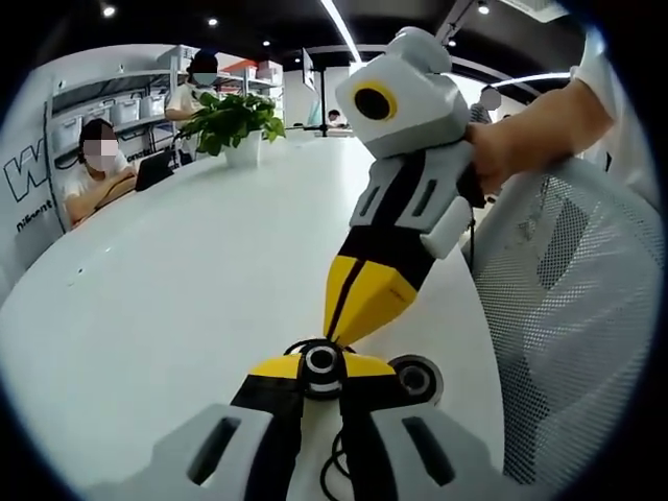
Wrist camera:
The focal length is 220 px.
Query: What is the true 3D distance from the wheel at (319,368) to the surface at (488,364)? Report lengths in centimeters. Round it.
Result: 13cm
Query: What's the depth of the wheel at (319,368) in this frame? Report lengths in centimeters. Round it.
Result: 11cm
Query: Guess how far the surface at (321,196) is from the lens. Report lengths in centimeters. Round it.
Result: 41cm
